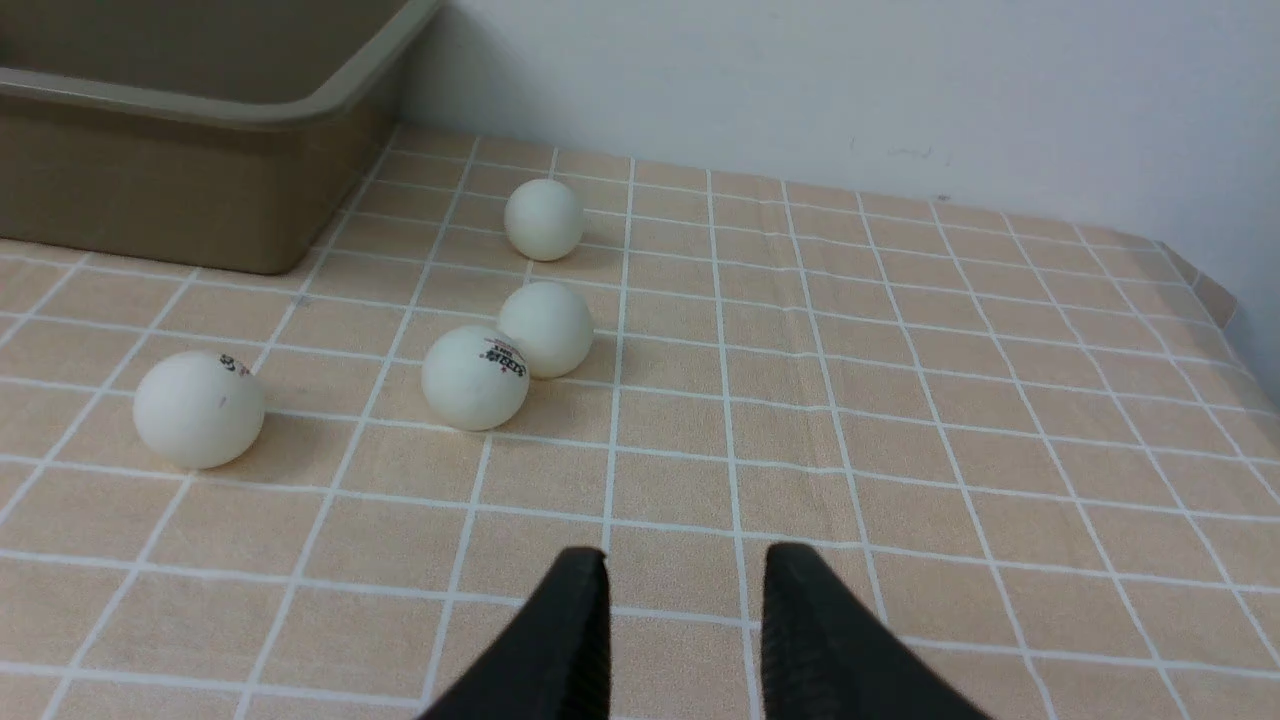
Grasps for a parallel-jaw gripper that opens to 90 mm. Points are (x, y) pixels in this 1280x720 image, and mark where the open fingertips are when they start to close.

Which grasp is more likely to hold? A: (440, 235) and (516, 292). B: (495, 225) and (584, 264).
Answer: B

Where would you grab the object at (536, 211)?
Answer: [[469, 254], [617, 235]]

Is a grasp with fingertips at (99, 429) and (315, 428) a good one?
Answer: Yes

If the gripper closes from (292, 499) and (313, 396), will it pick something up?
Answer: No

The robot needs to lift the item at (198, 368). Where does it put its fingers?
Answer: [[98, 429], [308, 461]]

